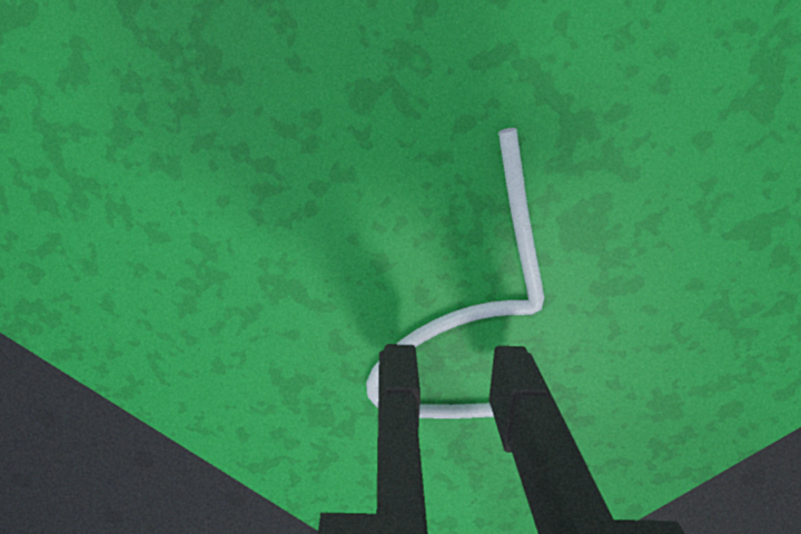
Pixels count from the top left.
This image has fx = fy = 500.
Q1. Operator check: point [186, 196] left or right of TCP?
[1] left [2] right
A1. [1] left

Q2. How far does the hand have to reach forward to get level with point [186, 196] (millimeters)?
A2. 15 millimeters.

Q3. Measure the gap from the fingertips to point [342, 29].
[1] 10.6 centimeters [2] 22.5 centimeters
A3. [1] 10.6 centimeters

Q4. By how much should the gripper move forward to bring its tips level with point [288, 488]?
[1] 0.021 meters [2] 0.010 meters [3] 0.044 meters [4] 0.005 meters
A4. [1] 0.021 meters

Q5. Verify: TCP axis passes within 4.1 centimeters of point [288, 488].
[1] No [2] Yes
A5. [1] No

